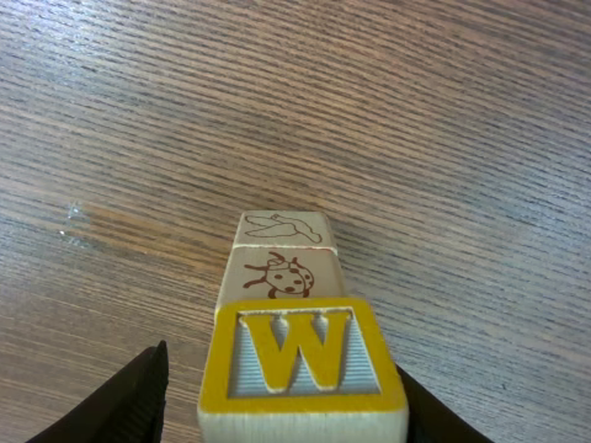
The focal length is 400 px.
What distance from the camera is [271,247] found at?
0.110 metres

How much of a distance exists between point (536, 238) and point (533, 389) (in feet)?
0.227

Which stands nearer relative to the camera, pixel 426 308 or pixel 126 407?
pixel 126 407

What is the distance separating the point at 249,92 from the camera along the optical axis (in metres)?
0.125

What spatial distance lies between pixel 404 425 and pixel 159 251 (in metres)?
0.107

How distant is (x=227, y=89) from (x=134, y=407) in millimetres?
94

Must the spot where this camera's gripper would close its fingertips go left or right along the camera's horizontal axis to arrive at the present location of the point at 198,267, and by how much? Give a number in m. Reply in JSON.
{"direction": "left", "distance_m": 0.028}

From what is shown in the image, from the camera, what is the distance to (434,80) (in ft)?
0.414

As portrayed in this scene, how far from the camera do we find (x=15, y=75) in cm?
12.0

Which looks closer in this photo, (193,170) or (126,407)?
(126,407)

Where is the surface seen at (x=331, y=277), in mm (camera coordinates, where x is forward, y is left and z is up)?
(97, -8, -13)

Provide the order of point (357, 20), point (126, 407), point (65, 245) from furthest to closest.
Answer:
point (65, 245), point (357, 20), point (126, 407)

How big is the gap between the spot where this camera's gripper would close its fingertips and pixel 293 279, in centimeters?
2.2

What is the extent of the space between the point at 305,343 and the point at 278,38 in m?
0.091

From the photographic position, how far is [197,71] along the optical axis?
12.2 centimetres

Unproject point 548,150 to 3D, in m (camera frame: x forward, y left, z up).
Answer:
(0.135, -0.082, 0.023)

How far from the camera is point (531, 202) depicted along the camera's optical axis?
141 mm

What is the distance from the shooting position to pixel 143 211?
0.138m

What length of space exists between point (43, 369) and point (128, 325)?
4.7 centimetres

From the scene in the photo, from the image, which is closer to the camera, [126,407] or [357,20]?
[126,407]

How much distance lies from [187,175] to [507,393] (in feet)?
0.512

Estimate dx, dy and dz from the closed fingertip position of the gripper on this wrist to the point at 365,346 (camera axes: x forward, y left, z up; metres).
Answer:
(-0.021, -0.020, 0.012)

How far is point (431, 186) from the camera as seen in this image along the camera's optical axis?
0.138 meters

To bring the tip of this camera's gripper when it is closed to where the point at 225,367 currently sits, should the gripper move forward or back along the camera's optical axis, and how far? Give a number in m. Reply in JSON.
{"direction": "back", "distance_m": 0.027}

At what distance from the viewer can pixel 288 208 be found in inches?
5.48

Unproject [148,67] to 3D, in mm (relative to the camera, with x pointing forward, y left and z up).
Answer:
(121, 46, 48)

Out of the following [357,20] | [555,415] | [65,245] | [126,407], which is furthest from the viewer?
[555,415]
